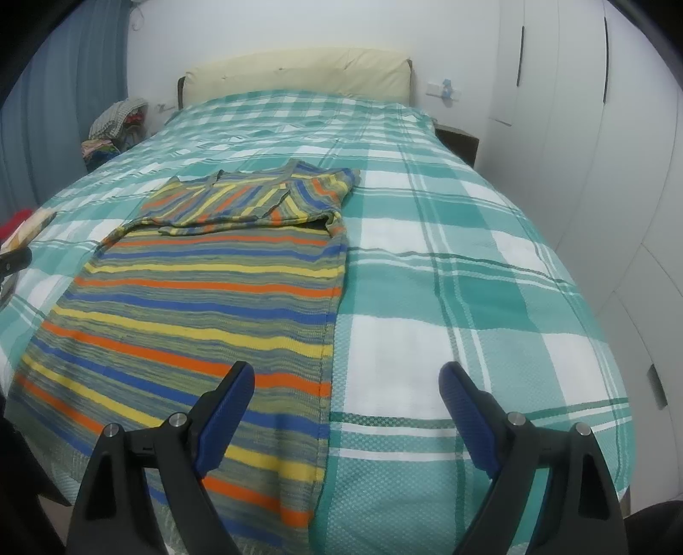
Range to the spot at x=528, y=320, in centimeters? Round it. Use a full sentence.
The estimated depth of the spot at x=528, y=320 from the camera is 21 cm.
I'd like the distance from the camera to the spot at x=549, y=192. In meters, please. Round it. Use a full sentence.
Along the camera's viewing axis, the spot at x=549, y=192 is 0.91 m out.
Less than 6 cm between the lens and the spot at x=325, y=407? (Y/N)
N
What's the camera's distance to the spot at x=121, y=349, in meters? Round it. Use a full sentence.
Along the camera's viewing axis, the spot at x=121, y=349 is 0.16 m out.
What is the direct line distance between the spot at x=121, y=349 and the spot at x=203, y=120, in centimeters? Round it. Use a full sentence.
The distance of the spot at x=121, y=349 from the spot at x=203, y=120 is about 162 cm.
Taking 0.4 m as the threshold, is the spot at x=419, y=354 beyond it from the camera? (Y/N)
N
